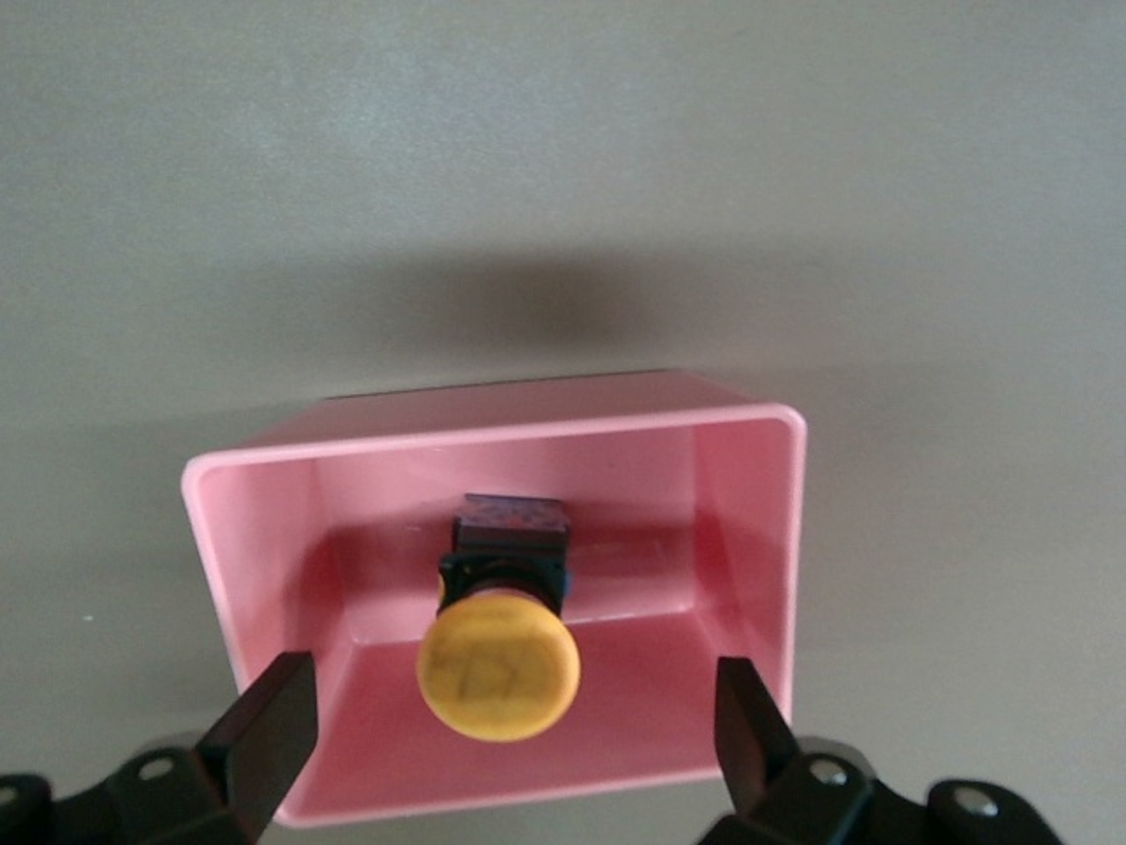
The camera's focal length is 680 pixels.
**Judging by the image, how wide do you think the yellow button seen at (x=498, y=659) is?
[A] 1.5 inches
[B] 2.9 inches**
[A] 1.5 inches

